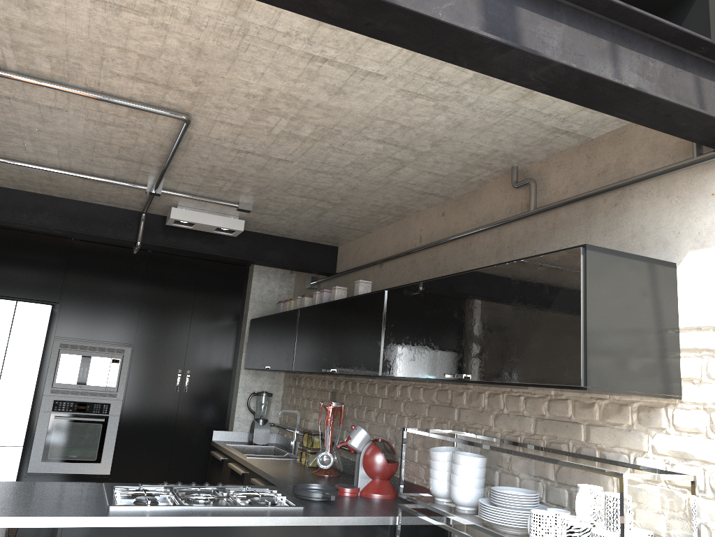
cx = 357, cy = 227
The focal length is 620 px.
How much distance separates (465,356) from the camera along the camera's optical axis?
89.8 inches

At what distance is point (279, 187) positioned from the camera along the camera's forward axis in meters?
3.40

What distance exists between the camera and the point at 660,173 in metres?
2.03

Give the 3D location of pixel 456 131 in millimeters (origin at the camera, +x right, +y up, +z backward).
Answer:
(397, 384, -2464)

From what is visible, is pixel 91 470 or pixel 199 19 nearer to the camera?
pixel 199 19

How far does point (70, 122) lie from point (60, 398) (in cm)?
292

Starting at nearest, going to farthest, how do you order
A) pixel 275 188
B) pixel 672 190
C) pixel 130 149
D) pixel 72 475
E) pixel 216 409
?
1. pixel 672 190
2. pixel 130 149
3. pixel 275 188
4. pixel 72 475
5. pixel 216 409

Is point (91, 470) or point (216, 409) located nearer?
point (91, 470)

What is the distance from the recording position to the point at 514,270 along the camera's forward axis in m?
2.11

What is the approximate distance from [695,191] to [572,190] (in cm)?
56

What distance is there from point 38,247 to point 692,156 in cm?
469

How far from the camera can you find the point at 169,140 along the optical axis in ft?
9.28

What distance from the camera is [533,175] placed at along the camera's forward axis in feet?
8.90

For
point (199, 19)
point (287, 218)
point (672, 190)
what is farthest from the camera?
point (287, 218)

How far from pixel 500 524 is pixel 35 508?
1.69m

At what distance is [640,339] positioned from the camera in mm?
1846

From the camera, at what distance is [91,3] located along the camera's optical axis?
180cm

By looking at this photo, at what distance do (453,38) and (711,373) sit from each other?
1236 millimetres

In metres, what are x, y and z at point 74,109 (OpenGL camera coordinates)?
(-1.18, 0.49, -2.58)

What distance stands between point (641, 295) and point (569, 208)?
652mm

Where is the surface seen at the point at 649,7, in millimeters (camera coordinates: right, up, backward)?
(965, 729, -2041)

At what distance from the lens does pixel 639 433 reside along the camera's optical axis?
199cm
